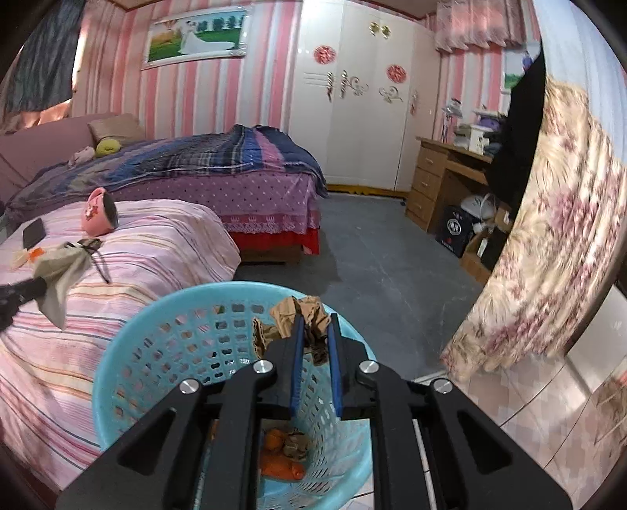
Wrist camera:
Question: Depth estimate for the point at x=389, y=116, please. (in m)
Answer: 2.07 m

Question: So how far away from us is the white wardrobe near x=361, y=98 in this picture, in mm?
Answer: 1939 mm

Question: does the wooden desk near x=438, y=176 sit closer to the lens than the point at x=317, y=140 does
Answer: yes

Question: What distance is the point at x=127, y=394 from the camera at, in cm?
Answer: 15 cm

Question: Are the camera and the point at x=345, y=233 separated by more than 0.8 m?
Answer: yes

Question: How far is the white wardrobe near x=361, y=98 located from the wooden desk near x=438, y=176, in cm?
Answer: 110 cm

